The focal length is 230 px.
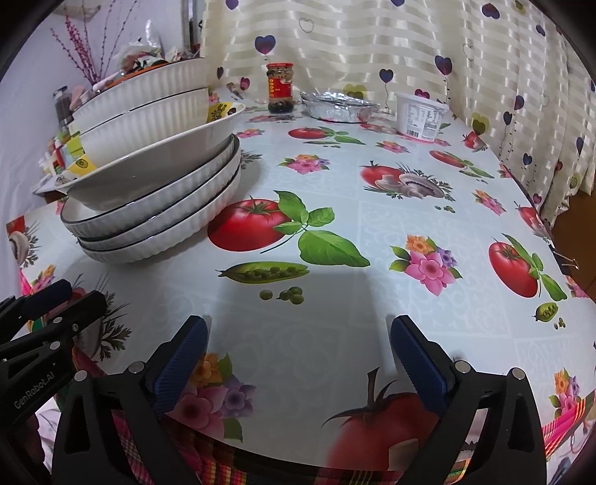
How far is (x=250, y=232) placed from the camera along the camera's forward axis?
0.563 feet

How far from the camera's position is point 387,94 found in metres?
0.519

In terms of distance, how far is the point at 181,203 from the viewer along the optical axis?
12.7cm

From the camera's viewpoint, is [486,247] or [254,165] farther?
[254,165]

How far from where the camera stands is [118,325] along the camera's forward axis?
0.111 meters

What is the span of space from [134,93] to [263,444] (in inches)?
7.68

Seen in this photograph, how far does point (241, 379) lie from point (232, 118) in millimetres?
151

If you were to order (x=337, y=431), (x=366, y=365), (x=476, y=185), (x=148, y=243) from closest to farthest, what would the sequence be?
(x=337, y=431), (x=366, y=365), (x=148, y=243), (x=476, y=185)

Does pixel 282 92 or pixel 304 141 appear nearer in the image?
pixel 304 141

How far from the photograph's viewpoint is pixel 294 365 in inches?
4.02

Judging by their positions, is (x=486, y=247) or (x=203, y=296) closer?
(x=203, y=296)

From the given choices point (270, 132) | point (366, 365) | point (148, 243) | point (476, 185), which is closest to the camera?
point (366, 365)

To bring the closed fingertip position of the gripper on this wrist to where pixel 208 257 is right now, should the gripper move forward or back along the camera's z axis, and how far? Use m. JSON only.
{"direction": "forward", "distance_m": 0.025}

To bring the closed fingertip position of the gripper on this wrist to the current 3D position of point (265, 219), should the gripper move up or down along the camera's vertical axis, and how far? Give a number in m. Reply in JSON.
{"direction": "up", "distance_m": 0.064}

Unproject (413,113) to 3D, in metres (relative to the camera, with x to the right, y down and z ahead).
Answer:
(0.219, -0.264, 0.333)

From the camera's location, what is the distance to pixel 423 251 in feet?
0.511

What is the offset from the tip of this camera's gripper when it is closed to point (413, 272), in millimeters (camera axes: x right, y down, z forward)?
(78, -23, 13)

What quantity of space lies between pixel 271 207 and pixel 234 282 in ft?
0.267

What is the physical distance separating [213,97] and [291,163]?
0.515m

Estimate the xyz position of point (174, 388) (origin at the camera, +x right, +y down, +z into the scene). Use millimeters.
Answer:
(-46, 50, 65)

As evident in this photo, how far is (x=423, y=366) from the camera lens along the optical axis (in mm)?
70

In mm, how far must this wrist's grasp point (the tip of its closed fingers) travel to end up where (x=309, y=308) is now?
9

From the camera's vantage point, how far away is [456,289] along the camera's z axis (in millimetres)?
129

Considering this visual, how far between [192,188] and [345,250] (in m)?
0.110

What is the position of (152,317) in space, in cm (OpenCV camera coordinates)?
(-9.0, 4.0, 11.9)

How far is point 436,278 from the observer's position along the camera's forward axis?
13.7 cm

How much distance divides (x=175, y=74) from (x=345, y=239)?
0.168 metres
